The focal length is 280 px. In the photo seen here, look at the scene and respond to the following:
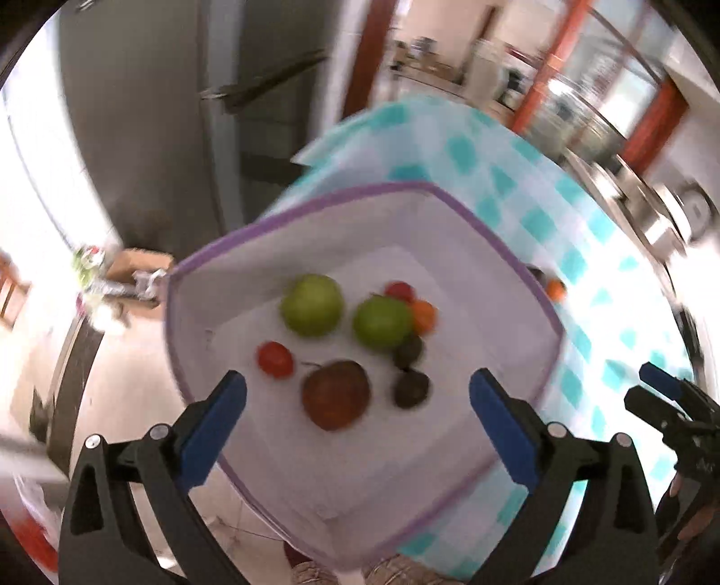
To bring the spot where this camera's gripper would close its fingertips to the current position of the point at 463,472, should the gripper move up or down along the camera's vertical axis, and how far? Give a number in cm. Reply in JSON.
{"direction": "down", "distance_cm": 9.4}

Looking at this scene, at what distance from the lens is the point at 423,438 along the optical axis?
26.1 centimetres

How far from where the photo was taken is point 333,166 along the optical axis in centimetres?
28.5

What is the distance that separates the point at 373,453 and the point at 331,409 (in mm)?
81

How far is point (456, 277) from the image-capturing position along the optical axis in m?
0.34

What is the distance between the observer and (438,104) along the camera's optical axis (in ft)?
0.95

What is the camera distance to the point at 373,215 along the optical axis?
0.994 feet

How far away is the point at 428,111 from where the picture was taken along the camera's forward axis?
28.0 cm

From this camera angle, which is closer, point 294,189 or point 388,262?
point 294,189

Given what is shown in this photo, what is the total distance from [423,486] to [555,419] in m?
0.27

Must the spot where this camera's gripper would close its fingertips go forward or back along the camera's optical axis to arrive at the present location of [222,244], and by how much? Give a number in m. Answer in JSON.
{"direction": "forward", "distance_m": 0.066}

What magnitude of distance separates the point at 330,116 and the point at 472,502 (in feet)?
4.32

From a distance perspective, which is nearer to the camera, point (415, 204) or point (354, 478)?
point (354, 478)

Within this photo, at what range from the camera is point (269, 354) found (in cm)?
24.6

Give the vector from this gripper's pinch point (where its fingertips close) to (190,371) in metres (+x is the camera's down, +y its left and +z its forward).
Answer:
(0.018, 0.120, 0.037)

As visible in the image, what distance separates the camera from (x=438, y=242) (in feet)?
1.11

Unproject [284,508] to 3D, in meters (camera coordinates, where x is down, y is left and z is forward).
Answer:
(0.153, 0.054, 0.153)

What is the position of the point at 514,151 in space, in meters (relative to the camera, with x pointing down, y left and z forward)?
(-0.280, -0.298, 0.417)

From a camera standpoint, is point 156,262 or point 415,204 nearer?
point 415,204

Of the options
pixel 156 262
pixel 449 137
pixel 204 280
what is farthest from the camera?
pixel 156 262

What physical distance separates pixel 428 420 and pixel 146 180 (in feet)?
2.66

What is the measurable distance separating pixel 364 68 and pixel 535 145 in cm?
93.4

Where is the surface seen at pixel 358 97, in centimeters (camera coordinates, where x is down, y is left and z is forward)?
(-86.9, -0.1, 98.3)

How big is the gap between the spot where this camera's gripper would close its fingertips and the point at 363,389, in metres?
0.11

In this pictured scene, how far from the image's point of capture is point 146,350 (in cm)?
83.4

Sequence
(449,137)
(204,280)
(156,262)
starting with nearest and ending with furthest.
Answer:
(204,280)
(449,137)
(156,262)

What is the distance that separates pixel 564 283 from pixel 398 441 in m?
0.43
